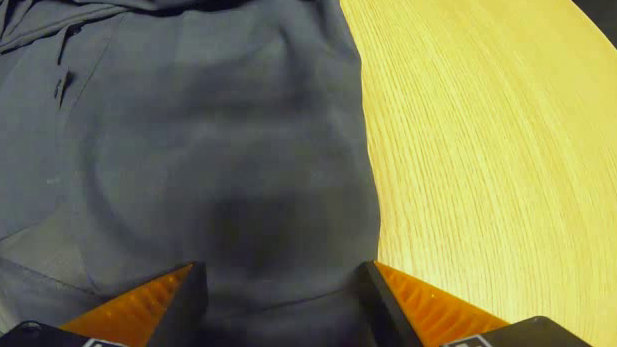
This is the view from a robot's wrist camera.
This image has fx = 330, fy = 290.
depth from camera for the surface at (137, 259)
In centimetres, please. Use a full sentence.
The distance between the lens and the surface at (137, 259) is 13.9 cm.
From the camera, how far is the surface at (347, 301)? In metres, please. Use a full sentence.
The surface at (347, 301) has a depth from the camera of 0.142 m.
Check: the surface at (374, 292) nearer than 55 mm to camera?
Nope.
